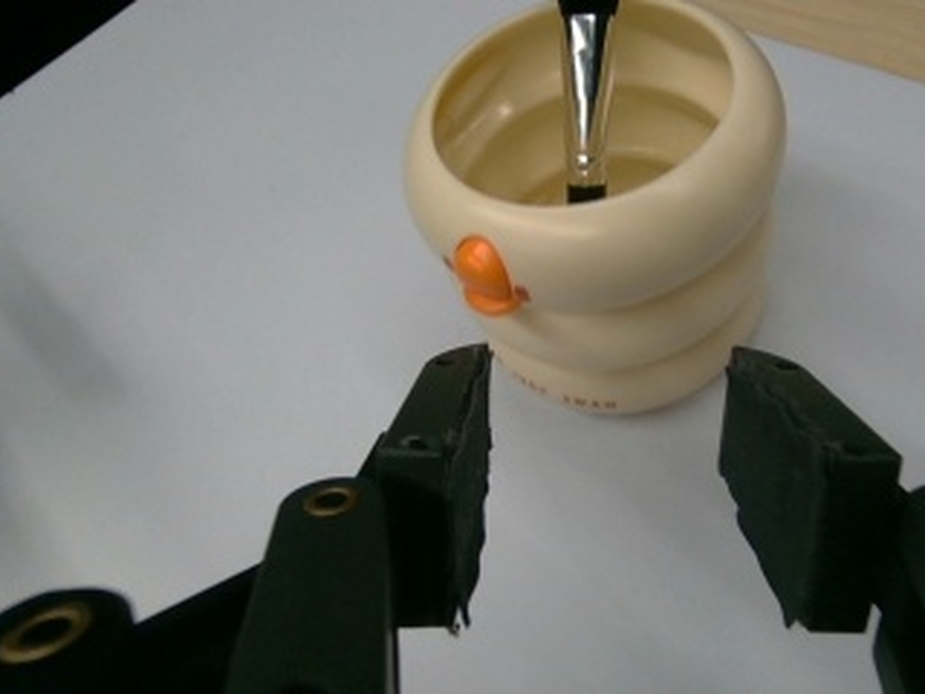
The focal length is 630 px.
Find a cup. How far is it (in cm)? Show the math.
Position in the image: (611, 281)
Edges: (411, 206), (770, 206)
Size in pixels = 770 - 411 = 359 px
True size ≈ 9.1 cm
Depth = focal length · true size / size in pixels = 630 · 9.1 / 359 = 16.0 cm
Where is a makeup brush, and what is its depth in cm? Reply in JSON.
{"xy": [585, 36], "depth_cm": 17.1}
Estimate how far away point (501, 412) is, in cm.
23.2
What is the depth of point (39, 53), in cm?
49.9
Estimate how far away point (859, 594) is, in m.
0.073
